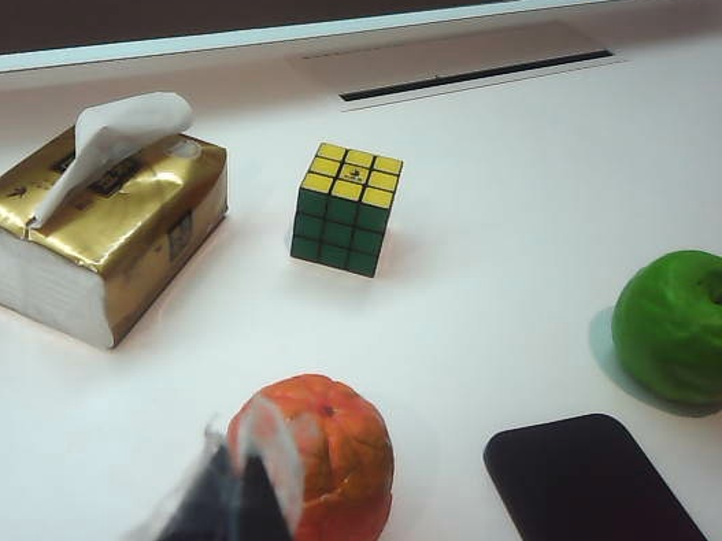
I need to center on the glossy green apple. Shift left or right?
right
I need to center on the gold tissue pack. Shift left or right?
left
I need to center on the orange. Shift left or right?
right
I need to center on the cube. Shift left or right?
right
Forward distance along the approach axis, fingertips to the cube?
0.282 m
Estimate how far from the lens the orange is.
0.233 m
